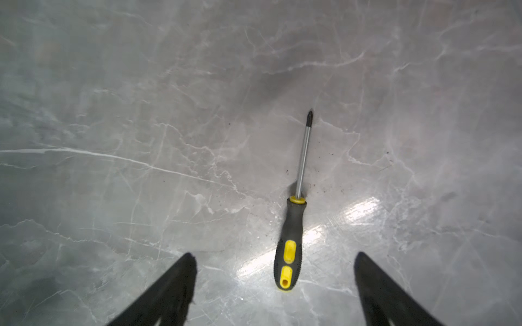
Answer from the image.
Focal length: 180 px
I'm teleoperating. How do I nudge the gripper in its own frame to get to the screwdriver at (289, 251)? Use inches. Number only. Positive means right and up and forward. +0.6, -2.1, +1.8
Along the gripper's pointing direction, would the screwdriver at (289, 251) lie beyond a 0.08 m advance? no
